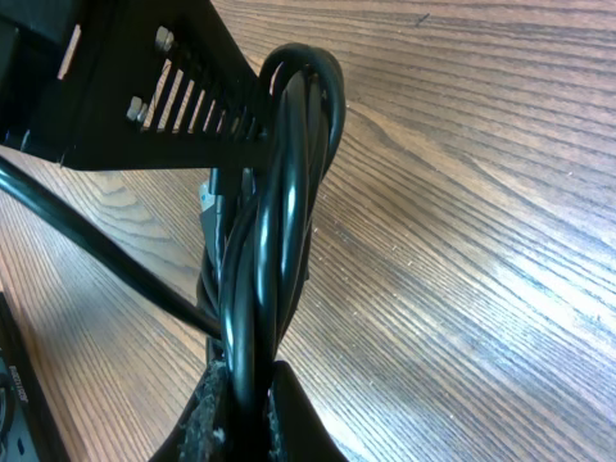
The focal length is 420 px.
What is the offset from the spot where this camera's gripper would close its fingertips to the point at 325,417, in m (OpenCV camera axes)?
(0.020, 0.075, 0.151)

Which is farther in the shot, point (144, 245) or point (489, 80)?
point (144, 245)

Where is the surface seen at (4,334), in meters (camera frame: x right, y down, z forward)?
(-0.322, 0.110, 0.408)

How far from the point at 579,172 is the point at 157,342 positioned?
298 mm

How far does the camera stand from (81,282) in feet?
1.278

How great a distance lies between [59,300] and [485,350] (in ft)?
1.275

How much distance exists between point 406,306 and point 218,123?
0.155 m

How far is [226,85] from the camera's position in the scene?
130mm

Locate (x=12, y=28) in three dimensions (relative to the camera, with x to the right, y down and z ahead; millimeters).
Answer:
(-55, -38, 71)

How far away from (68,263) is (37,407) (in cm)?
13.9

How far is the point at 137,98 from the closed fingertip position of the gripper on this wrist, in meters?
0.080

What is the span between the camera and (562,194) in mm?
218

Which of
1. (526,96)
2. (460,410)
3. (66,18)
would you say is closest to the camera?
(66,18)

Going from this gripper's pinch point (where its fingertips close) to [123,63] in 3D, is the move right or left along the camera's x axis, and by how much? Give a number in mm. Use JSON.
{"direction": "left", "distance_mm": 36}

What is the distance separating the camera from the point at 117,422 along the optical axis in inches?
12.70

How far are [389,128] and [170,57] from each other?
0.182 metres

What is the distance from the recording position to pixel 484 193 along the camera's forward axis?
235 millimetres

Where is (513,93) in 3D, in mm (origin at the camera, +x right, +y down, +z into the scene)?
(112, -76, 240)

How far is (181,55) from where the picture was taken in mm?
116

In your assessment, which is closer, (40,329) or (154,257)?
(154,257)

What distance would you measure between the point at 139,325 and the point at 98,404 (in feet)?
0.261

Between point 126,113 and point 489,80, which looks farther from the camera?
point 489,80

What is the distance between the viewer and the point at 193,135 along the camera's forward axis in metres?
0.125

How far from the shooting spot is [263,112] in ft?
0.478

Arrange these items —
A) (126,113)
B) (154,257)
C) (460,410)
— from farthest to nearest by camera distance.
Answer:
(154,257), (460,410), (126,113)

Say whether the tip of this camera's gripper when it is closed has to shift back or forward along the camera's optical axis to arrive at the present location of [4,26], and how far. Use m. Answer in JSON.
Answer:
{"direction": "back", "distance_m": 0.024}

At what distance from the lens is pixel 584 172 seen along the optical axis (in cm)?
21.6
